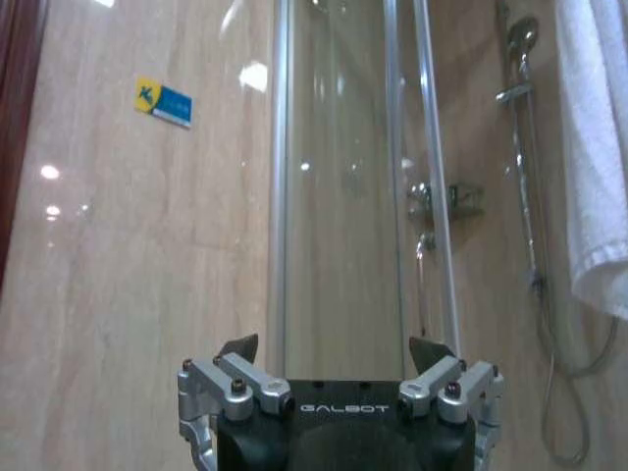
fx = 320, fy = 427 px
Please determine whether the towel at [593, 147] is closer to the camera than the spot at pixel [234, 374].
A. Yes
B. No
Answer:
B
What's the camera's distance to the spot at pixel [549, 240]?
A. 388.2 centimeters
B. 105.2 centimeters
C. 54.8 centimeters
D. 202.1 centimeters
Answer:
B
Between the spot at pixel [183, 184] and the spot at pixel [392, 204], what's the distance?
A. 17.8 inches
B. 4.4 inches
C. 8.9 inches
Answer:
A
